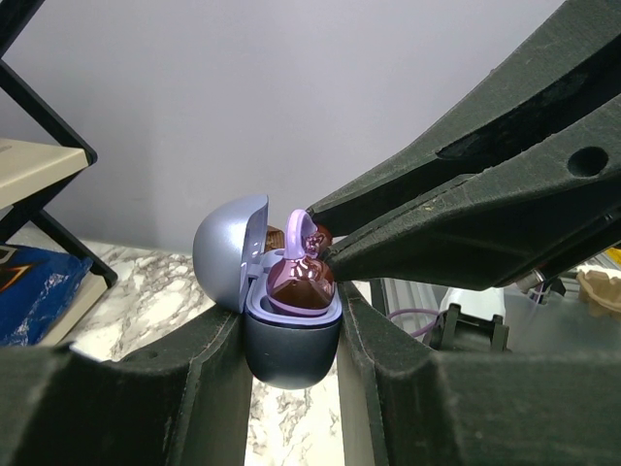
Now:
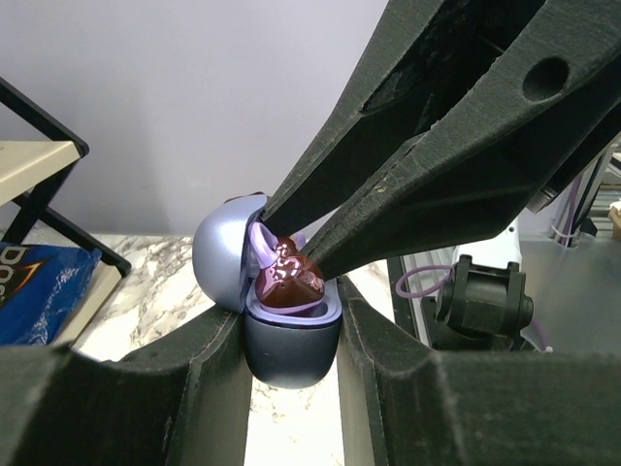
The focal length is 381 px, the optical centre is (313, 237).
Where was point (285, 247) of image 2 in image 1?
moved
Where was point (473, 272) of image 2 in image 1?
[461, 321]
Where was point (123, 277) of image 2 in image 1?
[109, 288]
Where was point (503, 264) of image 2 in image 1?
[488, 316]
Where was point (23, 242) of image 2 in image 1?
[8, 241]
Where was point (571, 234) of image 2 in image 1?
[543, 292]
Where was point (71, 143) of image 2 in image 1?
[82, 150]
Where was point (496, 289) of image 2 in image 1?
[481, 340]
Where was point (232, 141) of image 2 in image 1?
[235, 166]
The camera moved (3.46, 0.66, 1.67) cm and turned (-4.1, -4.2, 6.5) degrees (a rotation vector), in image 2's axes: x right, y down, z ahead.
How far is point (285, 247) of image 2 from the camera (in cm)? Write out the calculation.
Match in image 1: it moved, so can't triangulate
Depth ≈ 11.0 cm
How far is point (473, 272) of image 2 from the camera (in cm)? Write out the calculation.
Match in image 1: (461, 321)
Lens distortion: small
With the camera's turn undone = (461, 321) rotated by (4.1, 4.2, -6.5) degrees = (499, 276)
Parallax in x = 499 − 473 = 26 px
Pixels from centre = 499 − 313 = 186 px
Depth = (focal length × move right − pixels from centre × move ahead) ÷ parallax = (381 × 3.46 − 186 × 1.67) ÷ 26 = (1318.26 − 310.62) ÷ 26 = 1007.64 ÷ 26 = 38.8 cm
